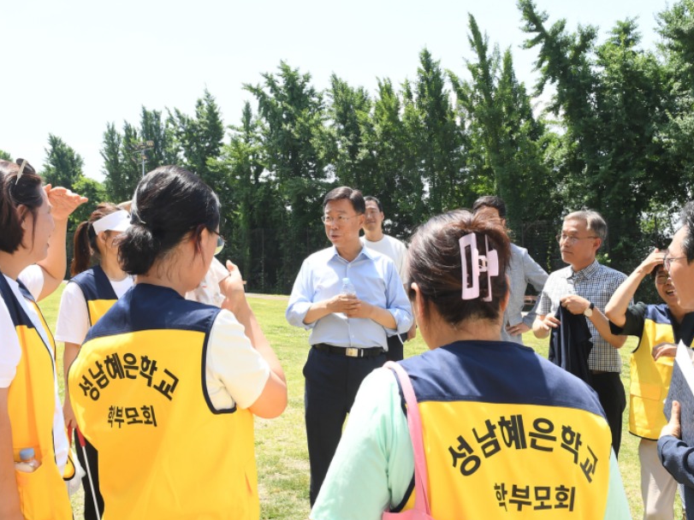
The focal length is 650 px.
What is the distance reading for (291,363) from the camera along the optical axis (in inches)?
432

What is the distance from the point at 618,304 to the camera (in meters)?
4.25

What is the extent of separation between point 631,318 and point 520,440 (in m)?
3.08

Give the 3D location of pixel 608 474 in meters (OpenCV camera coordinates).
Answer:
(0.64, 0.53, 1.60)

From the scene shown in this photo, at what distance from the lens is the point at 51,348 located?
2410mm

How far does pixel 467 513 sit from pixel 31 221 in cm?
180

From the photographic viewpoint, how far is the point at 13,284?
223cm

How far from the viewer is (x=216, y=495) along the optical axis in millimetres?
1965

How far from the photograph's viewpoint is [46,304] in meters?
20.6

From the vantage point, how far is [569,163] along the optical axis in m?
27.4

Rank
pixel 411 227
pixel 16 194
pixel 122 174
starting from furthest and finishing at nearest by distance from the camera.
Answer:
1. pixel 122 174
2. pixel 411 227
3. pixel 16 194

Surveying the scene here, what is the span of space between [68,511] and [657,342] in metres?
3.44

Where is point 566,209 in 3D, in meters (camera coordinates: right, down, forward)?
(9.25, -2.12, 27.64)

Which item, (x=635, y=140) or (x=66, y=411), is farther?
(x=635, y=140)

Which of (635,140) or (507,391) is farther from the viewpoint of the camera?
(635,140)

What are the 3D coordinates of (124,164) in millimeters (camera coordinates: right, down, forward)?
(-17683, -7583, 51304)

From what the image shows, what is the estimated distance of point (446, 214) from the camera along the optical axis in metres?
1.81

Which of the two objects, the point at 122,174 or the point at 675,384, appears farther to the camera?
the point at 122,174

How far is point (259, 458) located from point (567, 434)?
510 centimetres

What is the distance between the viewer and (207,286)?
8.09 ft

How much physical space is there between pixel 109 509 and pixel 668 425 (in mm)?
2063

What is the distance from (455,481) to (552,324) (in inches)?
131

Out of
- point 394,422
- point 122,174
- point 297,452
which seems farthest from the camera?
point 122,174
